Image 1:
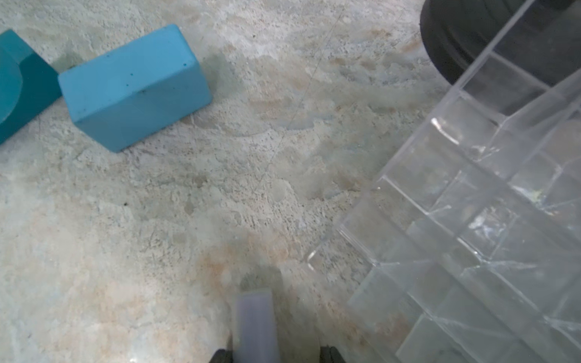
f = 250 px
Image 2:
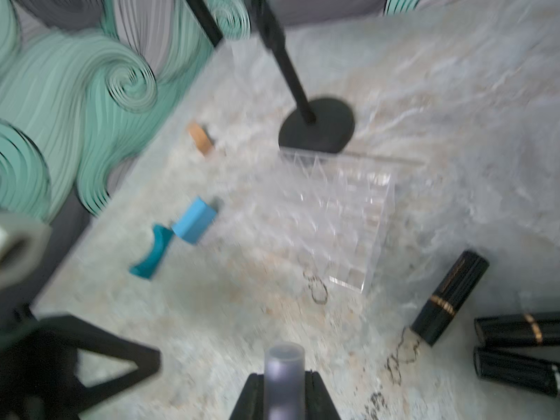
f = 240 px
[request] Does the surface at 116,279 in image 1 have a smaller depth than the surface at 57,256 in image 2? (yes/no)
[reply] yes
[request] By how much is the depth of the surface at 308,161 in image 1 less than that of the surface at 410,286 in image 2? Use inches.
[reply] 4 inches
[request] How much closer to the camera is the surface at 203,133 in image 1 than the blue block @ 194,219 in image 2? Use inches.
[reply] 8 inches
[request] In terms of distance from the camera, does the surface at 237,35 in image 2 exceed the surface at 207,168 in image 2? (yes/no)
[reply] yes
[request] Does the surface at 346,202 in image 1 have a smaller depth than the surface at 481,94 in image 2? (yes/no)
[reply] yes
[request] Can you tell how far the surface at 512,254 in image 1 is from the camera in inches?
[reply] 4 inches
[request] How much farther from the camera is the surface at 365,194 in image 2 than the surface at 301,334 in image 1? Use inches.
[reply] 6 inches
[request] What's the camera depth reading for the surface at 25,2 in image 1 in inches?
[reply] 5 inches
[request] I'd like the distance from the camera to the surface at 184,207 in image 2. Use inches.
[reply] 15 inches
